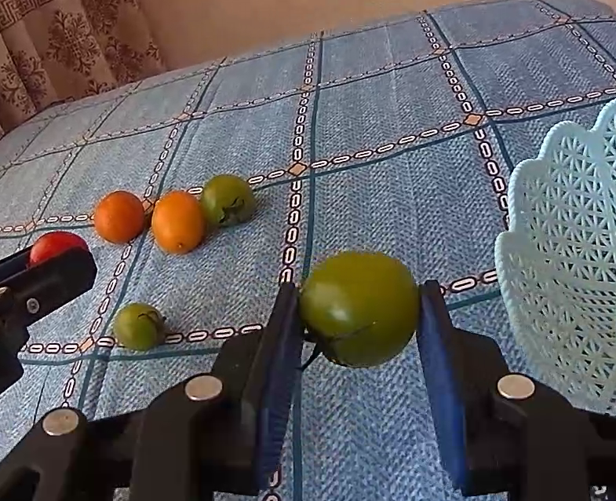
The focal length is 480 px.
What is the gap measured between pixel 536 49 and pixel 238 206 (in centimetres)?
26.8

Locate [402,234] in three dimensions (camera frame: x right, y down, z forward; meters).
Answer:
(0.051, -0.008, 0.261)

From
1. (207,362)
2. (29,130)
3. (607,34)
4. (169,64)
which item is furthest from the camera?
(169,64)

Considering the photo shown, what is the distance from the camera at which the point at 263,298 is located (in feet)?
0.866

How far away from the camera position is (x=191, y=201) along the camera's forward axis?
30.3cm

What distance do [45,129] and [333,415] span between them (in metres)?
0.547

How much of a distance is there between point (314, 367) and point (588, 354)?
0.121m

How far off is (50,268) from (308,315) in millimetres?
108

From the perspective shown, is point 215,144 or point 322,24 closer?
point 215,144

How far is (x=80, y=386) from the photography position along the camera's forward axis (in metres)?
0.249

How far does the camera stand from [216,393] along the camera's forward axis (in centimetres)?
8.0

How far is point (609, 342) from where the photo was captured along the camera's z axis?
0.547ft

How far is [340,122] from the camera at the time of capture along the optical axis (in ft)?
1.174

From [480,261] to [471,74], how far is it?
0.183 m

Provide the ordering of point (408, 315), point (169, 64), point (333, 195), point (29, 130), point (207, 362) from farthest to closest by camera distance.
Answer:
1. point (169, 64)
2. point (29, 130)
3. point (333, 195)
4. point (207, 362)
5. point (408, 315)

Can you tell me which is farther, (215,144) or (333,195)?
(215,144)

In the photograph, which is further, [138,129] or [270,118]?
[138,129]

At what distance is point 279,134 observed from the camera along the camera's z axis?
368 millimetres

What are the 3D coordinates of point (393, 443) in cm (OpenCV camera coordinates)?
(3.3, 8.0, 18.5)

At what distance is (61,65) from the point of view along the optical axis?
0.810 m

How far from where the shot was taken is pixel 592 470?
0.063 meters

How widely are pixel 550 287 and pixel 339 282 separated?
0.096 metres

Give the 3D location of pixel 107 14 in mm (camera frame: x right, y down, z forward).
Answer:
(-512, -553, 1013)
